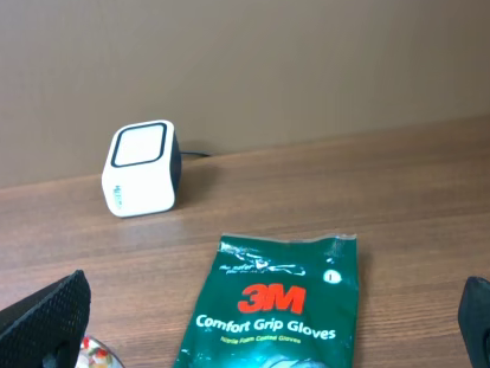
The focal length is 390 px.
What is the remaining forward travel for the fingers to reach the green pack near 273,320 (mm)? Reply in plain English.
The approach depth from the fingertips to the green pack near 273,320 is about 143mm.
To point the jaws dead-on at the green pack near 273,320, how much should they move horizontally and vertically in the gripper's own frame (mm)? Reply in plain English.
The in-plane displacement from the gripper axis to the green pack near 273,320 amounts to 1mm to the left and 168mm down.
